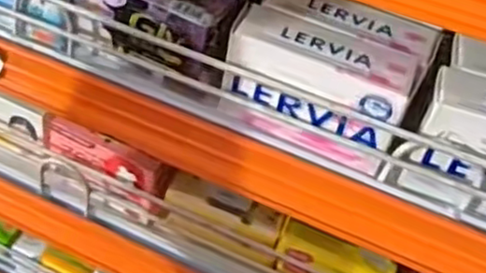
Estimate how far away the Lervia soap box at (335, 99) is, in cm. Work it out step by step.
Endpoints: (226, 46), (402, 119)
Actual span ≈ 10.5 cm
Span in pixels = √((402 - 226)² + (119 - 46)²) = 191 px
Focal length ≈ 660 px
Depth = focal length · actual span / span in pixels = 660 · 10.5 / 191 = 36.3 cm
